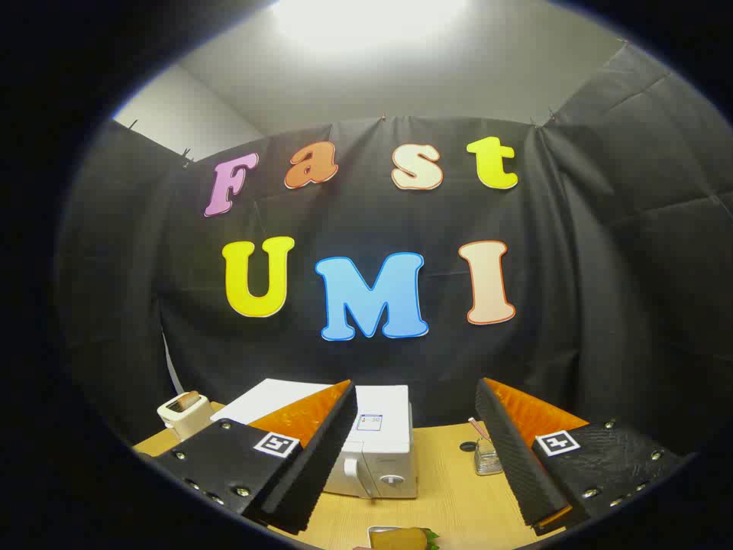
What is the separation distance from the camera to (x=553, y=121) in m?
0.577

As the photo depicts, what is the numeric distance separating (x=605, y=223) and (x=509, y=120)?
68.7 cm

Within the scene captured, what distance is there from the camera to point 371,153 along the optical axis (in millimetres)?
819

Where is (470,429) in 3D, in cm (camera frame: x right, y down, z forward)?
(29.6, 56.0, 59.0)

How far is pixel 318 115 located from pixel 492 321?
1612 millimetres

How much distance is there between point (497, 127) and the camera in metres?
0.746

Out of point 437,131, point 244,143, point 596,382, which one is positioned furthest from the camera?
point 244,143

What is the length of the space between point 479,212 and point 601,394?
77.0cm

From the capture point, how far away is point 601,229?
0.461m

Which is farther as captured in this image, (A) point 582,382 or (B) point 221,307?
(B) point 221,307

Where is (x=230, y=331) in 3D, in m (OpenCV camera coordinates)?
(-0.521, 0.226, 0.821)

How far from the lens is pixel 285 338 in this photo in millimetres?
783

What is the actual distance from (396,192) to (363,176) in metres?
0.140

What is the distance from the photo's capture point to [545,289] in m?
0.624

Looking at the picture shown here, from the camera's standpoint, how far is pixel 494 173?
0.724m

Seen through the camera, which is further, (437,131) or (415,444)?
(437,131)

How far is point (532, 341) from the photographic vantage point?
63.5 cm
